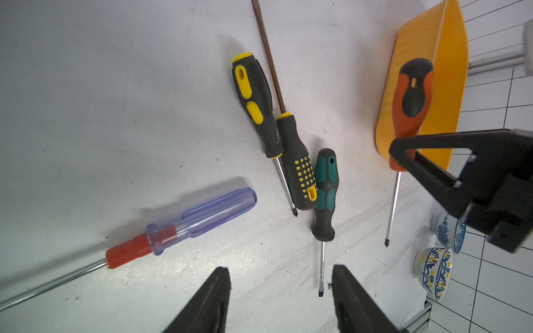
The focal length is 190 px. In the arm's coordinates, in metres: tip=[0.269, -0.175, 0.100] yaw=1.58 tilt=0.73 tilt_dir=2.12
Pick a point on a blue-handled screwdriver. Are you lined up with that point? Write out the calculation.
Blue-handled screwdriver: at (202, 213)
Going straight down, the gripper lands at: (221, 226)
Offset right in the image ≈ -0.014 m
Offset up in the image ≈ 0.012 m
Image right, in the arm's axes = (cos(yaw), sin(yaw)) = (cos(1.58), sin(1.58)) = (-0.009, 1.000)
Image up, in the arm's axes = (-sin(yaw), cos(yaw)) = (-1.000, -0.009)
Move = offset right × image right + offset up × image up = -0.014 × (-0.009, 1.000) + 0.012 × (-1.000, -0.009) = (-0.012, -0.014) m
Goal = tip + move = (0.269, -0.175) + (-0.012, -0.014) = (0.257, -0.189) m
Distance to move = √((-0.012)² + (-0.014)²) = 0.018 m
Lined up (within 0.02 m)? 0.018 < 0.02, so yes
